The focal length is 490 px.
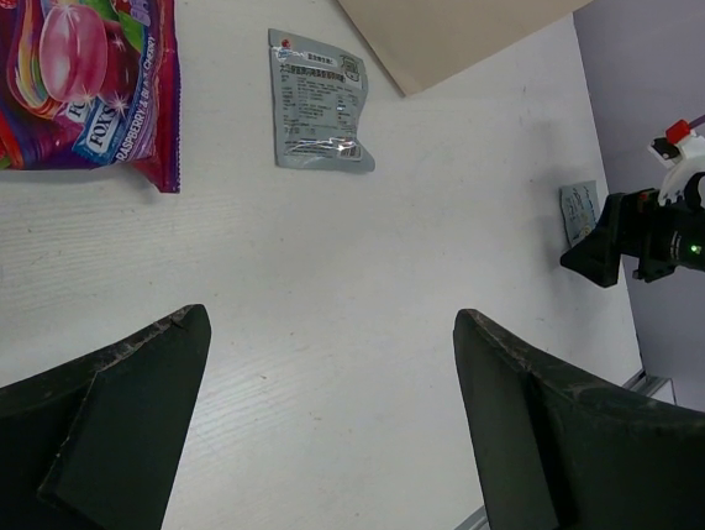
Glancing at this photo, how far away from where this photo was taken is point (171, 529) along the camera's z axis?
293 millimetres

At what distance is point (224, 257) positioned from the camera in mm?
329

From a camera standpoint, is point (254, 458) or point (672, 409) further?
point (254, 458)

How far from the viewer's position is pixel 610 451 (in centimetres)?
6.1

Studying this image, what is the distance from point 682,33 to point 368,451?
658 millimetres

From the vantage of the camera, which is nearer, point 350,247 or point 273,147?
point 273,147

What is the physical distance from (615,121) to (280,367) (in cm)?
63.1

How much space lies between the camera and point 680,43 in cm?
63.2

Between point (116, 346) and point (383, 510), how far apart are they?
348mm

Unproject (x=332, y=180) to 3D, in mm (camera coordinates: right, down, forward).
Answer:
(-16, -68, 391)

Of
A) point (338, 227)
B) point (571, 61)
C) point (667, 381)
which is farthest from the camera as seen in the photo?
point (667, 381)

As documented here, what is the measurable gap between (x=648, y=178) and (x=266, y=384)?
2.082ft

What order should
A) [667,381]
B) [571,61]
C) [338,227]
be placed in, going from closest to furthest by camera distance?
[338,227], [571,61], [667,381]

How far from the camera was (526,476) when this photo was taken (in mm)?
90

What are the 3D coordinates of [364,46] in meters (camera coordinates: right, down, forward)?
(0.011, -0.192, 0.425)

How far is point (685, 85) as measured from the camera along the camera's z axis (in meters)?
0.638

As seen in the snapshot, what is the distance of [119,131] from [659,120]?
0.698 metres

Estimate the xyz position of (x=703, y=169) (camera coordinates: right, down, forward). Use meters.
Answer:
(0.354, -0.096, 0.488)

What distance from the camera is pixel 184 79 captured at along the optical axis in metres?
0.322

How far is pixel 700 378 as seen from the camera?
0.715 m

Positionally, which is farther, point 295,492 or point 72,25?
point 295,492

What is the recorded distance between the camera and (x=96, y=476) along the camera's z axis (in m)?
0.086

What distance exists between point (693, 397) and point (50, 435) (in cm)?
88.0
